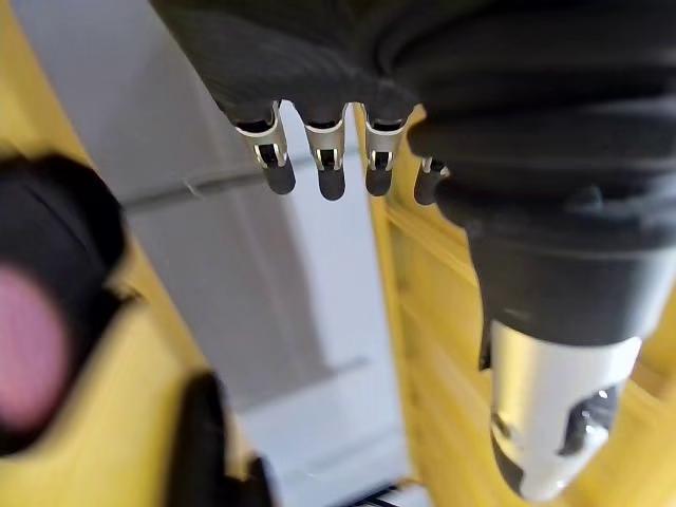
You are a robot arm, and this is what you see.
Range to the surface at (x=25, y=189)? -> 21.7cm
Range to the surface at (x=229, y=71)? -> 7.8cm
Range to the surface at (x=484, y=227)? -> 6.1cm
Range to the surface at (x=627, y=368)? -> 6.3cm
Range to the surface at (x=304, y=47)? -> 6.6cm
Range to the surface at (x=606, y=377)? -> 6.2cm
